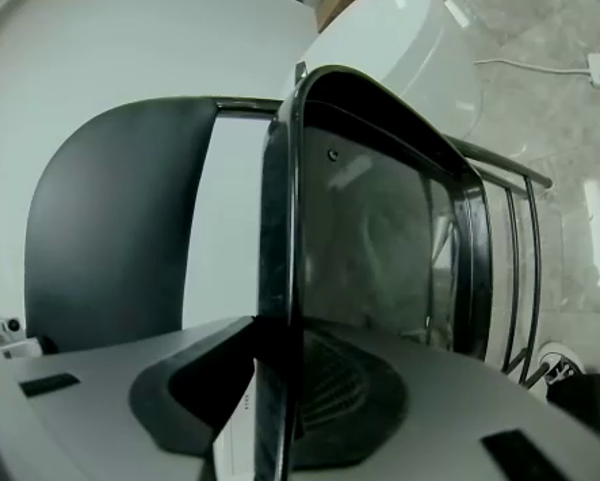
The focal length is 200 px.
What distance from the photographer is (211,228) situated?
0.744 meters

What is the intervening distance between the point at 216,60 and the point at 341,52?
72.6cm

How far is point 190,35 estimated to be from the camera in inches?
26.48

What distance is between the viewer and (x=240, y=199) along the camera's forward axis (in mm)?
796

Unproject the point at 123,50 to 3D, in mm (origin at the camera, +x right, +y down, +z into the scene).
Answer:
(-833, -927, 523)

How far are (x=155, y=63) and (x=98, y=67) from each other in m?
0.298

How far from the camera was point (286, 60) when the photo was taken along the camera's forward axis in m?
0.920

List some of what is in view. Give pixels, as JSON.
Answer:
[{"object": "thin black frame rail", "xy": [276, 228]}]

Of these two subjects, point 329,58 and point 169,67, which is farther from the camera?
point 169,67

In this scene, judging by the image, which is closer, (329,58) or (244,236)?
(329,58)

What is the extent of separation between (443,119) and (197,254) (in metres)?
0.935

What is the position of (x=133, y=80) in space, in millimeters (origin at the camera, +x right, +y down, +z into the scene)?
(-729, -715, 569)

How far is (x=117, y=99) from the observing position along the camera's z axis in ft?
1.787

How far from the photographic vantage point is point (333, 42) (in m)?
0.459

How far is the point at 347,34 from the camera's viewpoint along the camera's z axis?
409mm

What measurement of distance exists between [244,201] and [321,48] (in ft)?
2.066

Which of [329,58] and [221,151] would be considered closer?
[329,58]

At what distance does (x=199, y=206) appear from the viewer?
71.9cm
